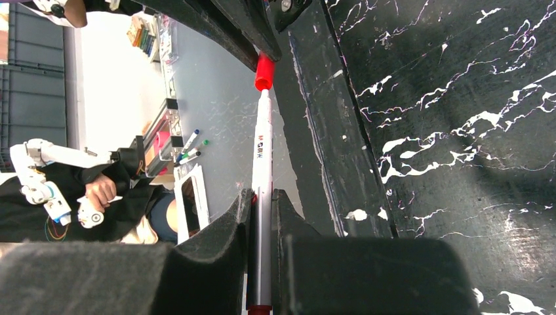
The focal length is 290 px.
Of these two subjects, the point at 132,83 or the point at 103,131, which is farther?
the point at 132,83

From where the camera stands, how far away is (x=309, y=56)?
1.230 ft

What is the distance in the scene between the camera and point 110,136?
2019 mm

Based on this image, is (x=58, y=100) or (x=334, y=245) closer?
(x=334, y=245)

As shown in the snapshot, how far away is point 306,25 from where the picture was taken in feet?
1.238

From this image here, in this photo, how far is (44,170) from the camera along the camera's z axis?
0.880 metres

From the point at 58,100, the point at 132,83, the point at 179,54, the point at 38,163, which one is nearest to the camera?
the point at 179,54

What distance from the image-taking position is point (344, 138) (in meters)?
0.332

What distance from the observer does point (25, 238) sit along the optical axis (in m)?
0.778

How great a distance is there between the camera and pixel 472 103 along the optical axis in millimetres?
230

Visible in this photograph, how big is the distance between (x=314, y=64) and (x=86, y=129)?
2098 mm

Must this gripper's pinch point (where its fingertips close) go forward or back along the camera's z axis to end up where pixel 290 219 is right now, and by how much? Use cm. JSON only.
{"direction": "back", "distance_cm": 5.1}

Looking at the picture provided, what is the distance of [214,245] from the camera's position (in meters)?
0.076

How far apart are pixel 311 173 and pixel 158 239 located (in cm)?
71.3

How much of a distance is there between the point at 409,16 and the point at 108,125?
7.316 feet

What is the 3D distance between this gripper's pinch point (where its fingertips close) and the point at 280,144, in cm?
27.5

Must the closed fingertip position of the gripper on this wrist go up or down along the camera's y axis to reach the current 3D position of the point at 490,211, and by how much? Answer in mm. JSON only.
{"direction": "down", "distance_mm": 23}

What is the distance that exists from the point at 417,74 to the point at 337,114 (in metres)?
0.098

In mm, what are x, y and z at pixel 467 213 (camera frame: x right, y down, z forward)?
(157, 44, 234)

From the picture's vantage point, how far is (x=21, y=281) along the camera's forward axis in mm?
31

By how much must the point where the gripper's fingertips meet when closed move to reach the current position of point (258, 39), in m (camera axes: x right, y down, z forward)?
(-0.005, -0.091, 0.024)

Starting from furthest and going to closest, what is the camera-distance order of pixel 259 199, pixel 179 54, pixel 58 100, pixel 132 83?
pixel 132 83 > pixel 58 100 > pixel 179 54 > pixel 259 199

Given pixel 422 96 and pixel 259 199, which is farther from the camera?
pixel 422 96

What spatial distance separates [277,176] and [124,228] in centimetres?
71.9

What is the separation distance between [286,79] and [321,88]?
7.1 centimetres

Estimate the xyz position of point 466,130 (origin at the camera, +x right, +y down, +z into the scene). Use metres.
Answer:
(0.156, -0.024, 0.234)

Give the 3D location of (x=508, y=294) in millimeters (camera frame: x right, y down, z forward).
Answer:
(175, 102, 214)
